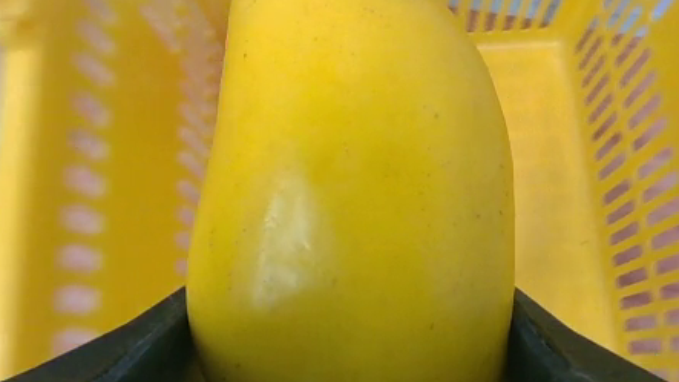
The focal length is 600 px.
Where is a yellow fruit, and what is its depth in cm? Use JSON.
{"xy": [351, 266], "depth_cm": 9.4}
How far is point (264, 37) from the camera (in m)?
0.108
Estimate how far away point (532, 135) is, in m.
0.441
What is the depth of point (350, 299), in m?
0.094
